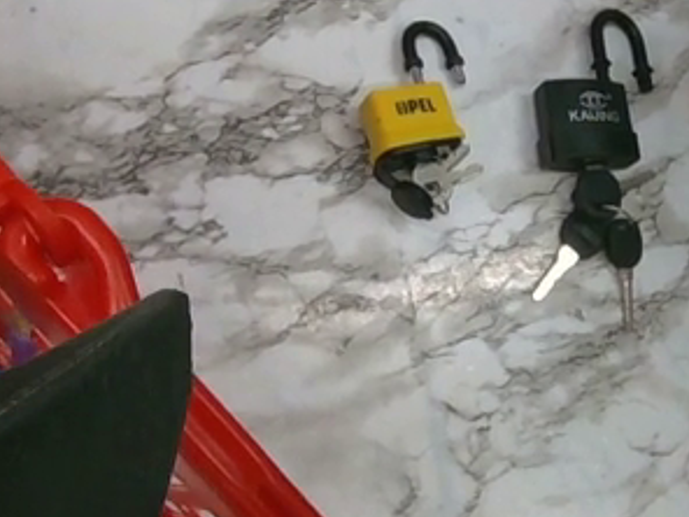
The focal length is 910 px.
Okay, point [40, 327] versus point [240, 47]: which one's closer to the camera?
A) point [240, 47]
B) point [40, 327]
Answer:
B)
What's the distance to point [683, 364] from the camera position?
A) 1282 mm
B) 322 mm
C) 809 mm
D) 510 mm
Answer:
D)
Is point [33, 343] nearer the camera than point [352, 413] is?
A) Yes
B) No
Answer:
A)
How far is point [33, 343] away from point [527, 473]?
A) 292 mm
B) 576 mm
C) 2240 mm
D) 1136 mm
Answer:
A)
Where along the depth axis is point [527, 473], counting from the camera?
A) 981 mm
B) 477 mm
Answer:
B)
Find the depth of point [189, 145].
A) 257 mm
B) 465 mm
Answer:
B)
Please give distance of point [240, 47] from point [352, 413].
A) 195 mm
B) 122 mm
C) 313 mm
Answer:
A)
